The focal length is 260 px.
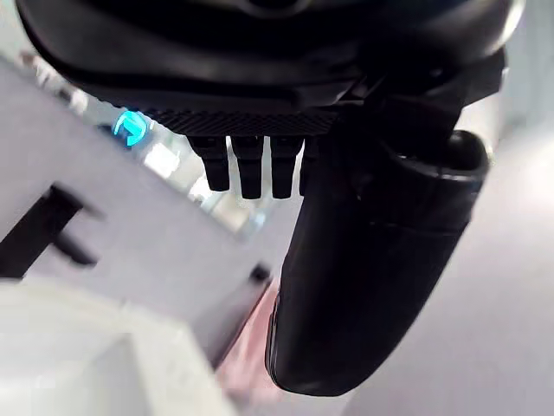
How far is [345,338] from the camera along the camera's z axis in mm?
68

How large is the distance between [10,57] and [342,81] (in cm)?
59.9

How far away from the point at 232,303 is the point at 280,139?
68.7 centimetres

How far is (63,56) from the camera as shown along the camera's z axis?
0.047 m

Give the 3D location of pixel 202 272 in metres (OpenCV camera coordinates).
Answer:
(-0.215, 0.134, 0.644)

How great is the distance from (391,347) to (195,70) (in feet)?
0.250

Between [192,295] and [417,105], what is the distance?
0.679 m

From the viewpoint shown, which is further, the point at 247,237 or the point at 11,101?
the point at 247,237

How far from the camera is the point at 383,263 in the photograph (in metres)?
0.056

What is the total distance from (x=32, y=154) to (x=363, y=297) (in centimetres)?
58.6

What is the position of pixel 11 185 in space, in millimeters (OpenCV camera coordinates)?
(-450, -51, 421)

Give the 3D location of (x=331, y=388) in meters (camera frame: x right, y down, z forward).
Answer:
(0.012, 0.052, 0.080)

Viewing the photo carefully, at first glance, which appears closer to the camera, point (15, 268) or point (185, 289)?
point (15, 268)

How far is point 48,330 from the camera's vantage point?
21.7cm

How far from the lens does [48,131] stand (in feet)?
1.431

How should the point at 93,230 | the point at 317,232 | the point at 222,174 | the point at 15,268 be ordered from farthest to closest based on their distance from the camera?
1. the point at 93,230
2. the point at 15,268
3. the point at 222,174
4. the point at 317,232

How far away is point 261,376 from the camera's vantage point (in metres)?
0.745

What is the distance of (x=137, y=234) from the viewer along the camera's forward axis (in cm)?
54.3

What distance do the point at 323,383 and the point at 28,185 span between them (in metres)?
0.577

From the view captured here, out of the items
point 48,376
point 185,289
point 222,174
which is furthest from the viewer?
point 185,289

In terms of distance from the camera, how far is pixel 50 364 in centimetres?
22.1

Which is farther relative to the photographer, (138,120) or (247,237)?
(247,237)

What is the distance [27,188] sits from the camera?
0.433 m
